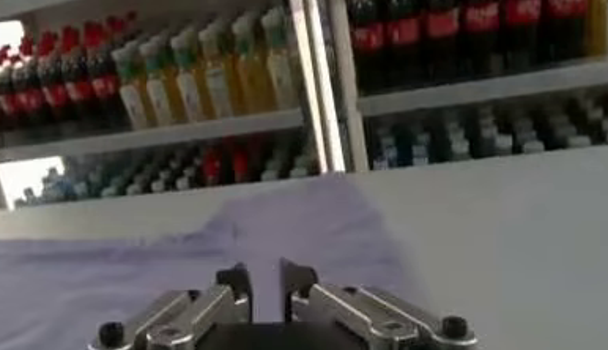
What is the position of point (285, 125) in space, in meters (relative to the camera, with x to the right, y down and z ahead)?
(-0.042, -0.107, 1.121)

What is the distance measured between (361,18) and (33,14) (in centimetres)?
106.8

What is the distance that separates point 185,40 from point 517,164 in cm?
79.5

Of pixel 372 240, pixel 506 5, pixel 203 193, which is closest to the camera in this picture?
pixel 372 240

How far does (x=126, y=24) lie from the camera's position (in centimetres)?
129.2

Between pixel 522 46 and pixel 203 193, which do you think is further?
pixel 522 46

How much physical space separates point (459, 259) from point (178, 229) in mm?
296

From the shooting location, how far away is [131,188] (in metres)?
1.285

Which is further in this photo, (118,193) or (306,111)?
(118,193)

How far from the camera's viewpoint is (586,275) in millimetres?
395

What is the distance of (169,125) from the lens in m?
1.187

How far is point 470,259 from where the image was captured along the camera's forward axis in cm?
43.2

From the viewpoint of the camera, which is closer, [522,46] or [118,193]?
[522,46]

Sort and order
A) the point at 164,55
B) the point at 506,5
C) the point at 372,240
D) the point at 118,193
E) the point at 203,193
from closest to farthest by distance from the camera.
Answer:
the point at 372,240, the point at 203,193, the point at 506,5, the point at 164,55, the point at 118,193

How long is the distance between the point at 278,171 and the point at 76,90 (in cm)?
51.6

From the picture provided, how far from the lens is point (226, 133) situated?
3.778ft

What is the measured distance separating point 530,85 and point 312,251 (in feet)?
2.365

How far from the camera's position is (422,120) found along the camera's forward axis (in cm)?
128.2

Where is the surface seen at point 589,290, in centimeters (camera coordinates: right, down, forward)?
(19.6, 7.9, 38.1)

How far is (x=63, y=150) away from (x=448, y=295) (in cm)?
111.5

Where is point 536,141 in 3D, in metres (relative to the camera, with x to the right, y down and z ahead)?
(0.479, -0.071, 1.134)

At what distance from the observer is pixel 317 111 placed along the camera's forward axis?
3.303 feet

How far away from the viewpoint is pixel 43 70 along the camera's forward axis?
1190mm
